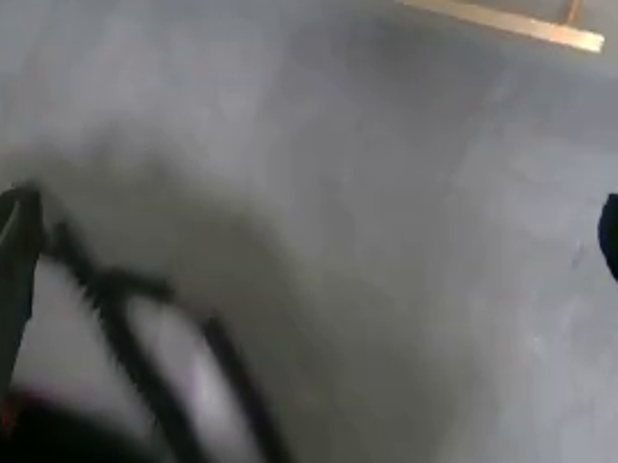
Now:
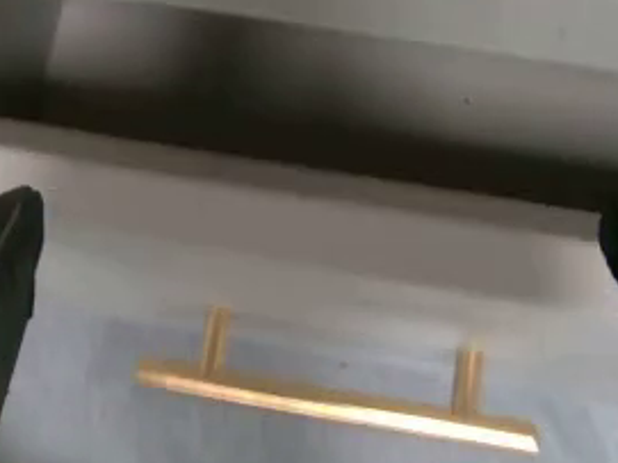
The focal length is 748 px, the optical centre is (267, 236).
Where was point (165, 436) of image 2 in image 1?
[322, 172]
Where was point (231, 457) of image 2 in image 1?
[380, 198]
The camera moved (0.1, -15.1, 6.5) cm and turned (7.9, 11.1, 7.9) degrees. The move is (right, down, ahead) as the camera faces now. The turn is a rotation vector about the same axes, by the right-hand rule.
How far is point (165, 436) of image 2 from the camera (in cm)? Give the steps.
In image 1: (322, 172)
Lens distortion: small
Corrected for the turn = (322, 172) rotated by (-7.9, -11.1, -7.9) degrees = (175, 278)
Parallax in y = 278 - 436 = -158 px
Pixels from centre = 278 - 236 = 42 px
Depth = (focal length × move down - pixels from centre × move ahead) / parallax = (748 × (-15.1) - 42 × 6.5) / (-158) = (-11294.8 - 273) / (-158) = -11567.8 / (-158) = 73.2 cm
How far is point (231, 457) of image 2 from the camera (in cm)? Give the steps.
In image 1: (380, 198)
Lens distortion: small
Corrected for the turn = (380, 198) rotated by (-7.9, -11.1, -7.9) degrees = (235, 296)
Parallax in y = 296 - 457 = -161 px
Pixels from centre = 296 - 236 = 60 px
Depth = (focal length × move down - pixels from centre × move ahead) / parallax = (748 × (-15.1) - 60 × 6.5) / (-161) = (-11294.8 - 390) / (-161) = -11684.8 / (-161) = 72.6 cm
